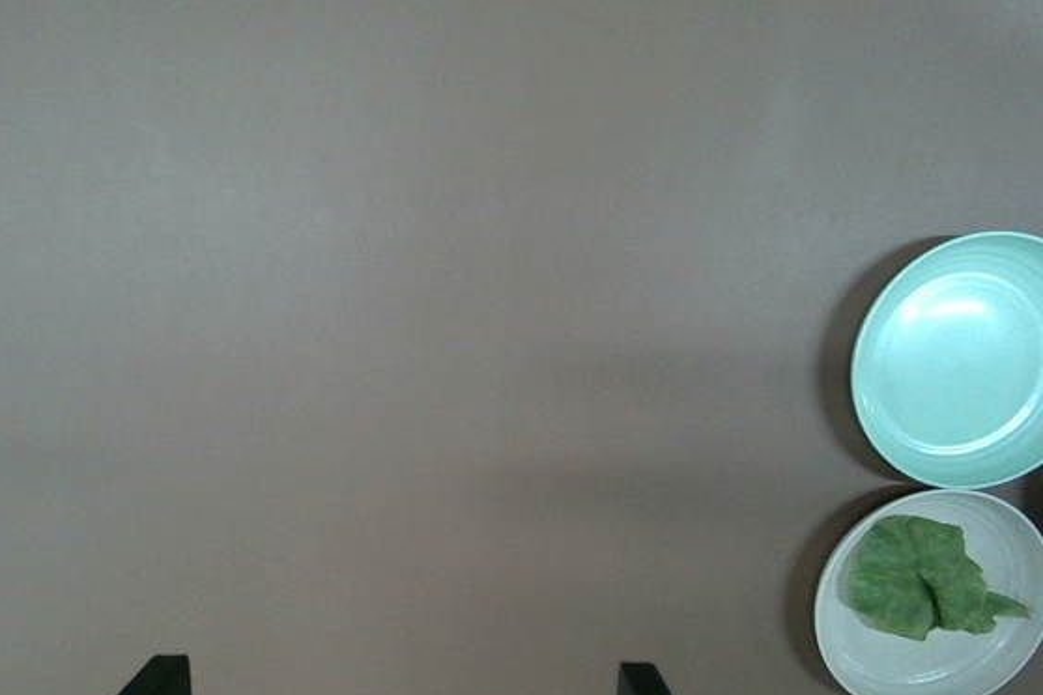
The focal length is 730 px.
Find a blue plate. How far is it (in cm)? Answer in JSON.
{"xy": [950, 342], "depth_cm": 56.2}
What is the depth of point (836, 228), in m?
0.553
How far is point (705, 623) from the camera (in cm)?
61.3
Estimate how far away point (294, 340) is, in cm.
56.1
